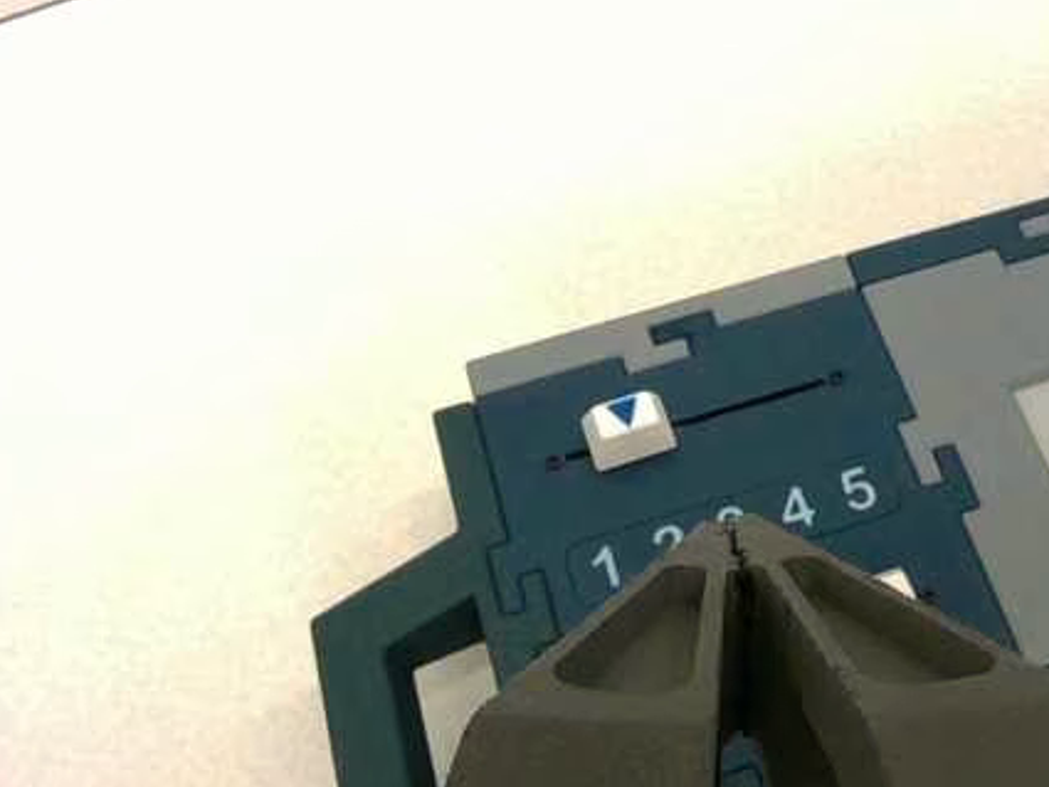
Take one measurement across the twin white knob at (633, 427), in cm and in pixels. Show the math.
True size ≈ 1.9 cm
Opposite edges: (585, 443), (667, 416)
Size in pixels = sqrt((667 - 585)^2 + (443 - 416)^2) = 86 px
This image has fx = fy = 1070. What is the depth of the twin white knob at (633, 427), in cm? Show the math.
Distance = focal length * true size / size in pixels = 1070 * 1.9 / 86 = 23.6 cm
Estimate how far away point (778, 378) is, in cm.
25.6
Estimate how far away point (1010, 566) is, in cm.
23.6
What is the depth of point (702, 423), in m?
0.252
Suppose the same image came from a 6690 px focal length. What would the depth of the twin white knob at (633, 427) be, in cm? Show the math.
Distance = focal length * true size / size in pixels = 6690 * 1.9 / 86 = 147.8 cm
